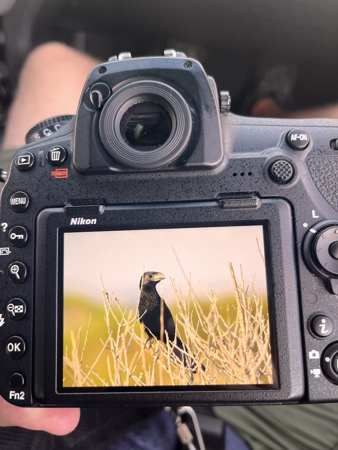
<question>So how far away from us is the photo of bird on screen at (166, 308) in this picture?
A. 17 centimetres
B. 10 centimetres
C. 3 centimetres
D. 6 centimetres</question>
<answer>A</answer>
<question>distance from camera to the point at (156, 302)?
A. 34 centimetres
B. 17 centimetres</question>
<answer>B</answer>
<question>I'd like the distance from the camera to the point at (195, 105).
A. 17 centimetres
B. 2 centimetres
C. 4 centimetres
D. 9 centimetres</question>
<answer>A</answer>
